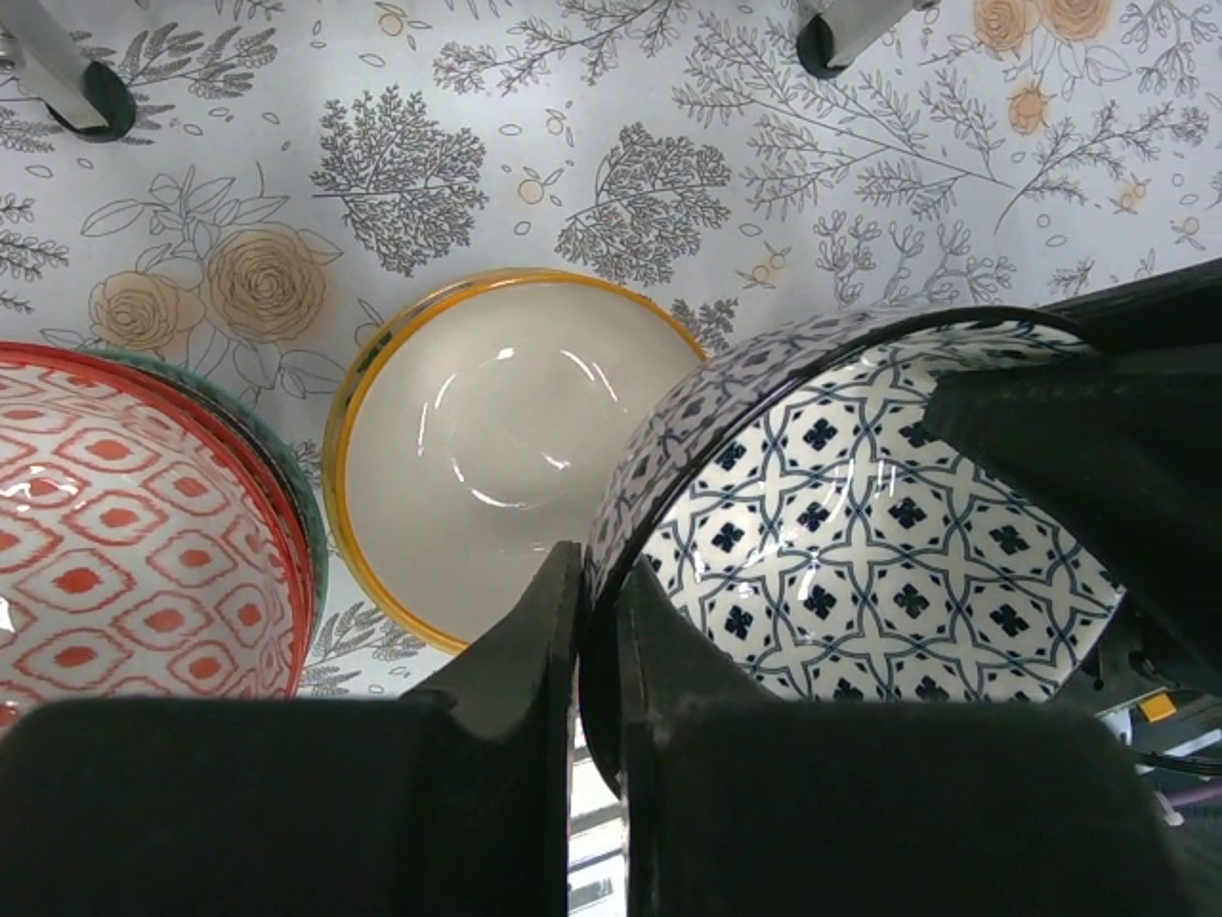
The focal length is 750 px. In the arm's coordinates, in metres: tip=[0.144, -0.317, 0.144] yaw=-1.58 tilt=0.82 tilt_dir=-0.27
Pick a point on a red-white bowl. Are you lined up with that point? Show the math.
Red-white bowl: at (134, 554)
Spot straight below the gripper: (520, 499)
Error right in the picture ≈ -0.107 m
Error up in the picture ≈ -0.010 m
Picture right, in the arm's axes = (cos(yaw), sin(yaw)) = (cos(-1.58), sin(-1.58)) = (-0.009, -1.000)
Picture up, in the arm's axes = (-sin(yaw), cos(yaw)) = (1.000, -0.009)
Move = error right * picture right + error up * picture up = -0.107 * (-0.009, -1.000) + (-0.010) * (1.000, -0.009) = (-0.009, 0.107) m
Target = tip + move = (0.144, -0.317) + (-0.009, 0.107) = (0.135, -0.210) m
Distance to move = sqrt((-0.009)^2 + 0.107^2) = 0.107 m
Lined up (within 0.02 m)? 0.107 >= 0.02, so no
